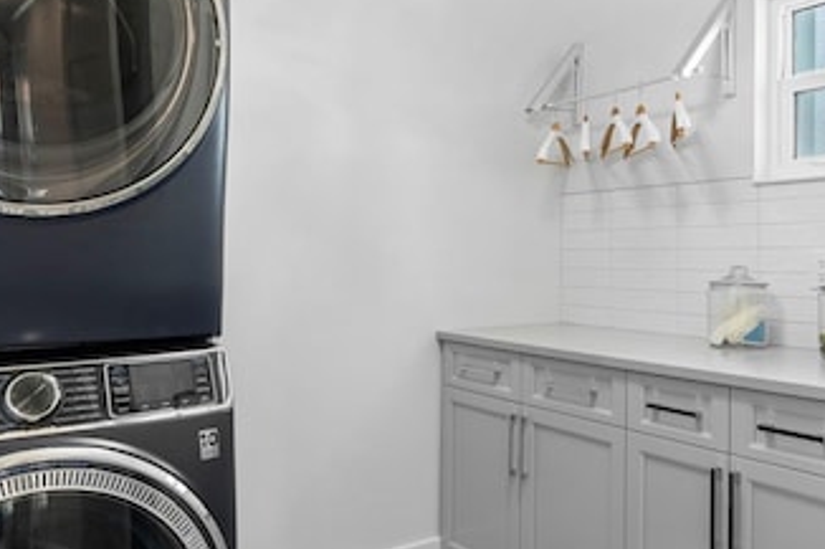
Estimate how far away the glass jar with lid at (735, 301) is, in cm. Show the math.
Endpoints: (740, 265), (740, 347)
Actual span ≈ 25.6 cm
Apparent span = 347 - 265 = 82 px
Focal length ≈ 760 px
Depth = focal length * actual span / apparent span = 760 * 25.6 / 82 = 237.3 cm
